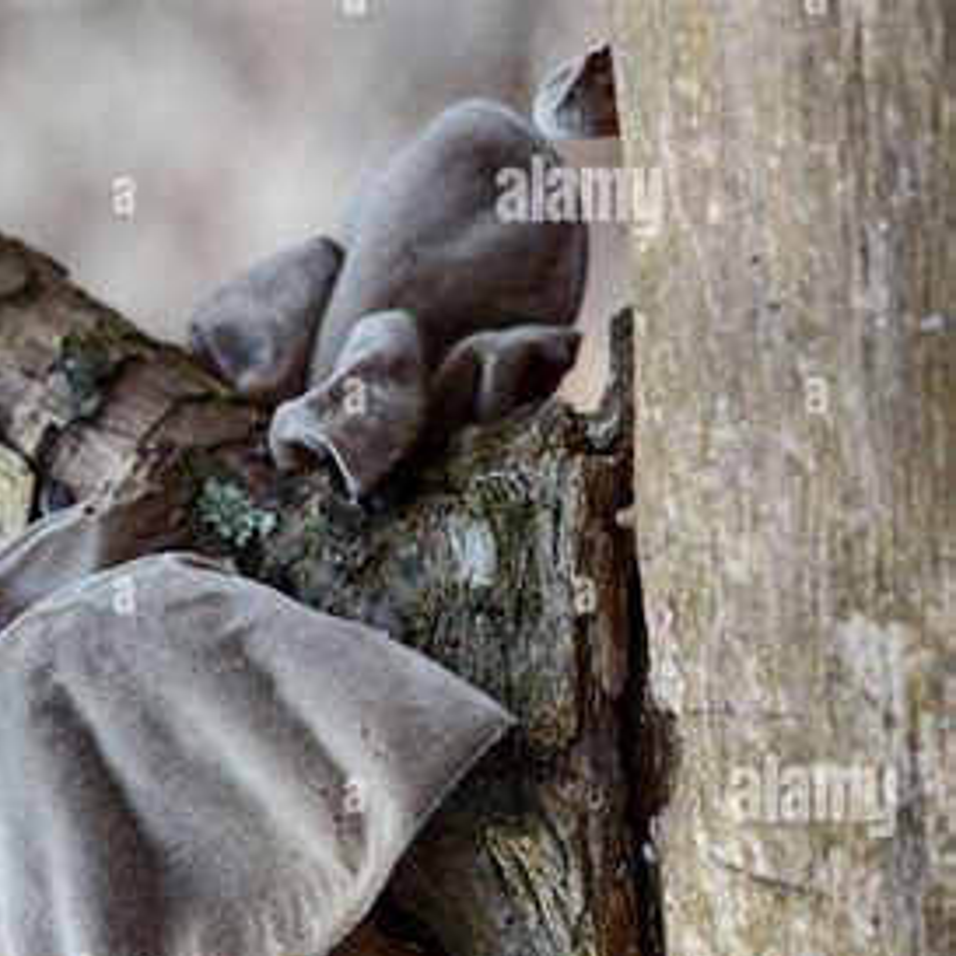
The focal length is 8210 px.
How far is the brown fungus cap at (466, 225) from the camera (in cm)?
60.4
